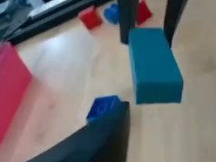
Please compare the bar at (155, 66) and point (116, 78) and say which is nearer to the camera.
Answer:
the bar at (155, 66)
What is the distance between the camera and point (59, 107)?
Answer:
about 416mm
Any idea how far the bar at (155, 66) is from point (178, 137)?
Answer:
about 138mm
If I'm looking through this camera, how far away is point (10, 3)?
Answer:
about 3741mm
